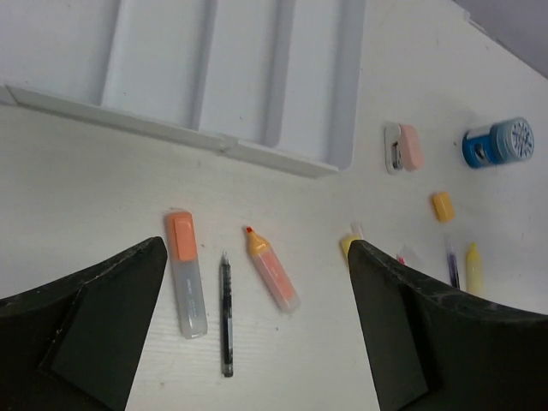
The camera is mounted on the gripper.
**how much to nudge the hand left or right for the white tray at pixel (241,77)
Give it in centimeters.**
2.5 cm to the left

**Tell me how much farther the gripper must advance to line up with the white tray at pixel (241,77). Give it in centimeters.**
25.0 cm

